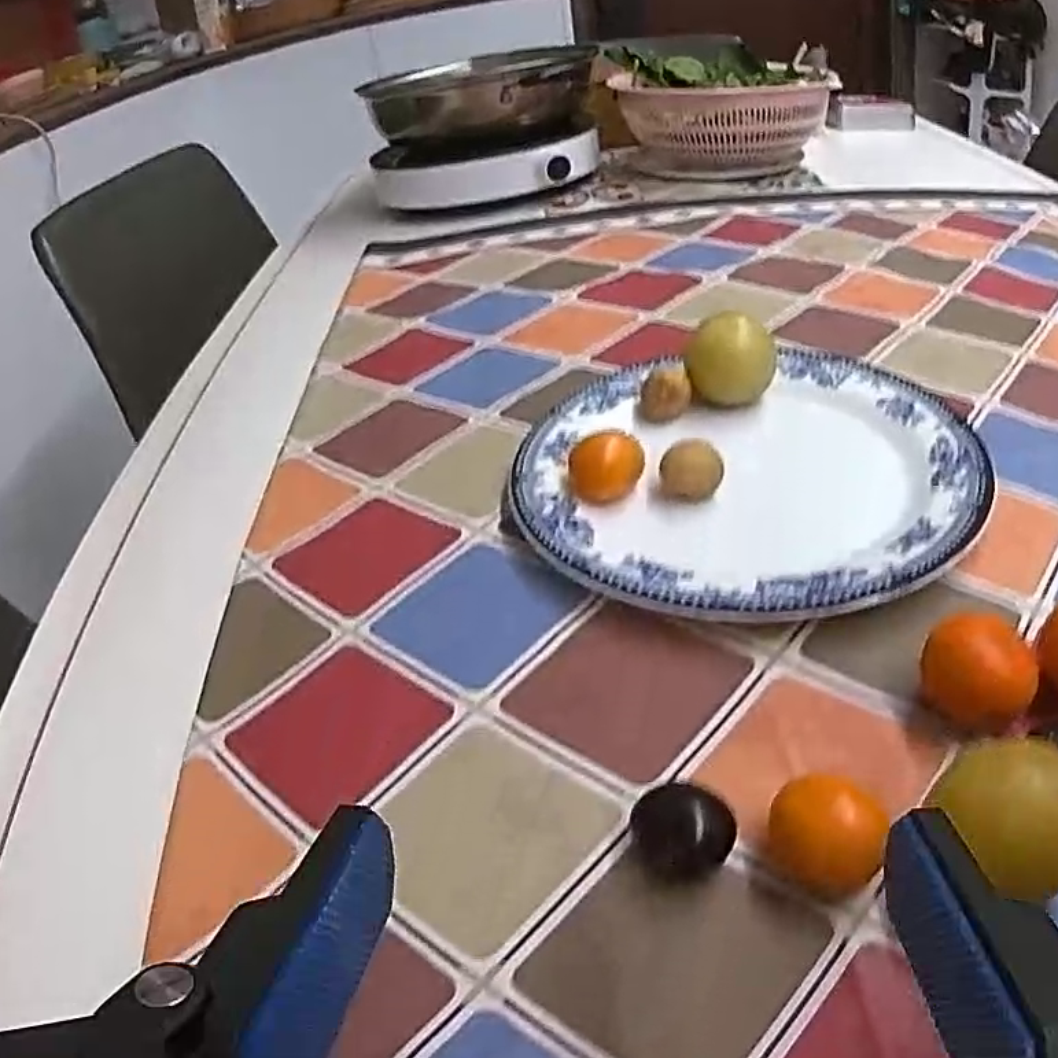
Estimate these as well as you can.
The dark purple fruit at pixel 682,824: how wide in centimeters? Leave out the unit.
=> 2.9
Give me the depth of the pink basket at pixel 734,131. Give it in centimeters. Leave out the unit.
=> 72.8
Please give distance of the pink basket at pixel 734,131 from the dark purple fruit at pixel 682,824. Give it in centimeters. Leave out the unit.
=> 72.6
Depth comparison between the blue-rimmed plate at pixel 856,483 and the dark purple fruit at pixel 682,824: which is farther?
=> blue-rimmed plate
